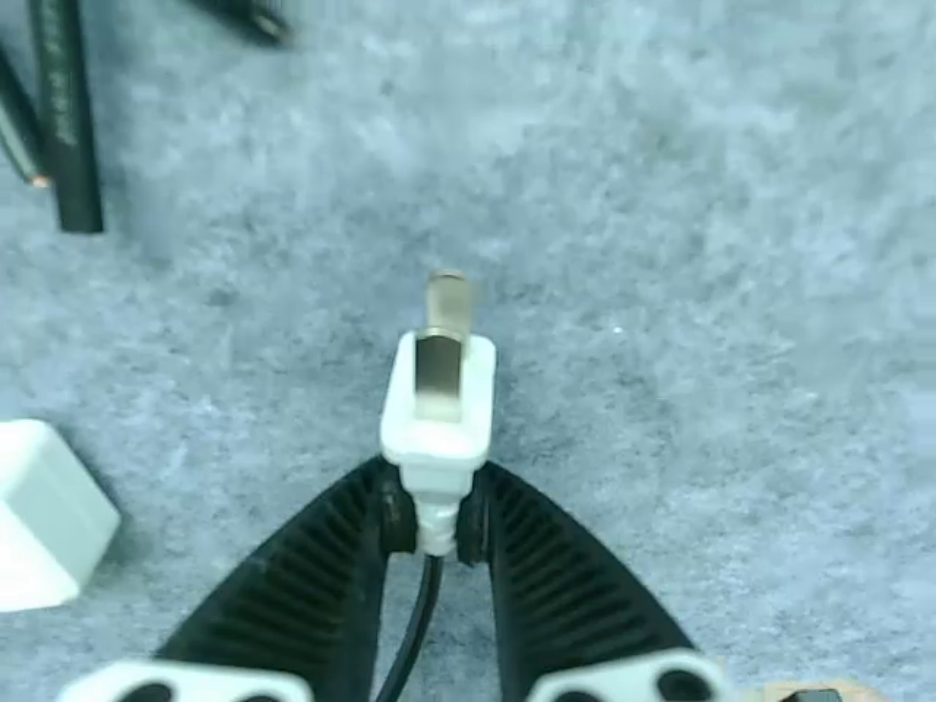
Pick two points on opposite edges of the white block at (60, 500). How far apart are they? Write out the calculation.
Actual span ≈ 2.9 cm
Endpoints: (60, 435), (60, 604)
Span in the image = 604 - 435 = 169 px
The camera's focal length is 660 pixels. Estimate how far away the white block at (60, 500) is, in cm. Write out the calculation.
Depth = focal length · actual span / span in the image = 660 · 2.9 / 169 = 11.3 cm
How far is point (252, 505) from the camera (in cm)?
12.9
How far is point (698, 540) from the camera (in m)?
0.15
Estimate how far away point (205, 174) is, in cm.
9.2
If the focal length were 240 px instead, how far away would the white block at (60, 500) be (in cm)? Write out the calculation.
Depth = focal length · actual span / span in the image = 240 · 2.9 / 169 = 4.1 cm
